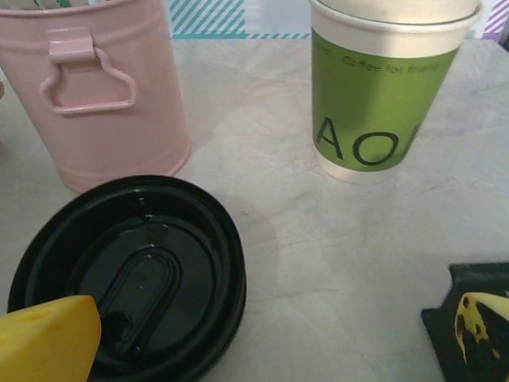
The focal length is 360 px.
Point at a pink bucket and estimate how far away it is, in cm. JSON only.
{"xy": [89, 70], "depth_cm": 17.2}
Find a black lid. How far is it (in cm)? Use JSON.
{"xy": [149, 245], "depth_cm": 16.8}
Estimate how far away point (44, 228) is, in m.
0.152
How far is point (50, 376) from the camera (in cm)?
7.5
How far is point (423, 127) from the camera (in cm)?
29.1
